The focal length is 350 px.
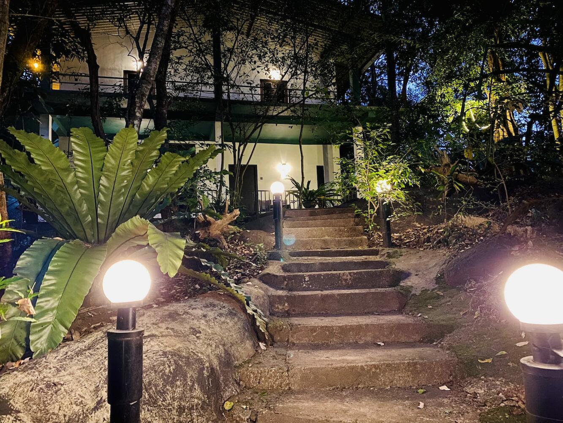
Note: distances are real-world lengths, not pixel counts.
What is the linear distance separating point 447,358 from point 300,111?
967cm

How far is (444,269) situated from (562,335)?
105 inches

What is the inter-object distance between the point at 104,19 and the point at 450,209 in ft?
33.5

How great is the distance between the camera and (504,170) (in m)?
5.78

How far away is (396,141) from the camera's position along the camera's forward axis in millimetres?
8383

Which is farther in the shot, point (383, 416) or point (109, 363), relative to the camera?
point (383, 416)

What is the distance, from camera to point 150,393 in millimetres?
1832

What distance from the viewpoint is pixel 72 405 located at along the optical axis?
5.51ft

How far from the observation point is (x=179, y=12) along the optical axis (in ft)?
28.1

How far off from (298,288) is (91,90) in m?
3.53

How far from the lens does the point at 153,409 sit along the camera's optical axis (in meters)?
1.81

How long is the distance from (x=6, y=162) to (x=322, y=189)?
24.3 feet

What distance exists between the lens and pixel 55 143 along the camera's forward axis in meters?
11.6

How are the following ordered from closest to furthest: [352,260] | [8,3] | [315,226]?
[8,3] → [352,260] → [315,226]

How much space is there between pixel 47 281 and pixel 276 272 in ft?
9.04

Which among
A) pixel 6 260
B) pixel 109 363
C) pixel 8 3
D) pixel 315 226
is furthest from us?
pixel 315 226

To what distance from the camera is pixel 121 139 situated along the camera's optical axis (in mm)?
2449

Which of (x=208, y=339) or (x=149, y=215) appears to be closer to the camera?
(x=208, y=339)

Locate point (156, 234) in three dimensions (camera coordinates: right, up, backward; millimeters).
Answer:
(-693, -128, -1929)

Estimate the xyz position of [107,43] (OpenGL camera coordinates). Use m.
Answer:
(-5.55, 5.35, -11.12)

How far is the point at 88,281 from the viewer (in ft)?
6.29

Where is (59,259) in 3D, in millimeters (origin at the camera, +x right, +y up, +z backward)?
(-1250, -267, -1959)

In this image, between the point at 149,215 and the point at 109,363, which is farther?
the point at 149,215
